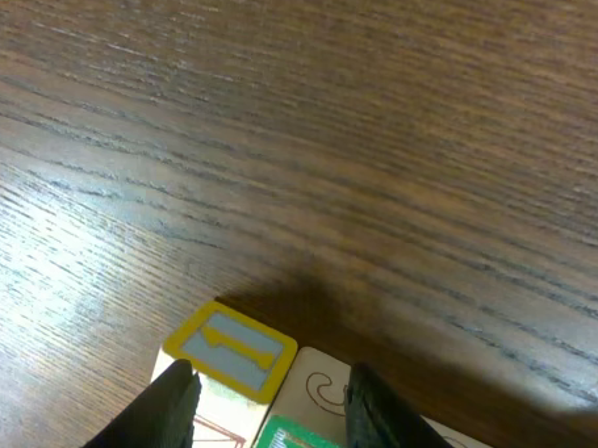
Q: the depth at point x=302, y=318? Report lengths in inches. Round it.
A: Around 5 inches
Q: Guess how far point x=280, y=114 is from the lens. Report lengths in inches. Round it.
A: Around 4 inches
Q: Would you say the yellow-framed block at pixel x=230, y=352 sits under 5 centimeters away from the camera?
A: No
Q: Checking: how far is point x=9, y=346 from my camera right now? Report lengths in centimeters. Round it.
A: Around 16 centimeters
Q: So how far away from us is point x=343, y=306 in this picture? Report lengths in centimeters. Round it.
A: Around 12 centimeters
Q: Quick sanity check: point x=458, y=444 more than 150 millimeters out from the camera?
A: No
